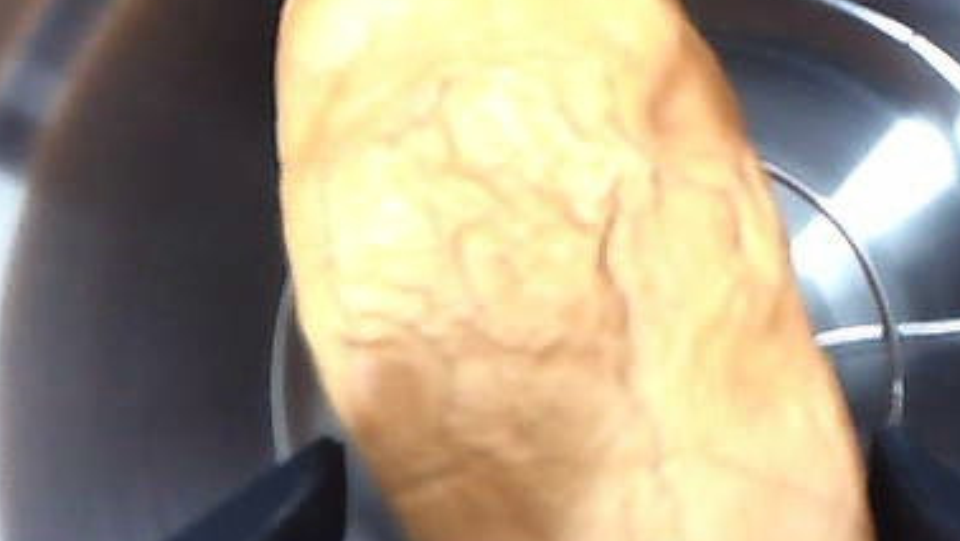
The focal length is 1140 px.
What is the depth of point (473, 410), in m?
0.106
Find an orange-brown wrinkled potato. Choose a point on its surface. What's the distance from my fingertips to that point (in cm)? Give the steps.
Where the fingertips would meet: pixel (613, 474), depth ≈ 12.3 cm
Orange-brown wrinkled potato: pixel (580, 382), depth ≈ 10.3 cm
Forward = object depth - fingertip depth = 10.3 - 12.3 = -2.0 cm
Right of the fingertips ≈ -0.3 cm
Down from the fingertips ≈ -1.3 cm
Total distance = √(forward² + right² + down²) = √((-2.0)² + (-0.3)² + (-1.3)²) = 2.4 cm
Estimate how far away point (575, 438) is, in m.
0.104
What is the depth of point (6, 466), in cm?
12.4
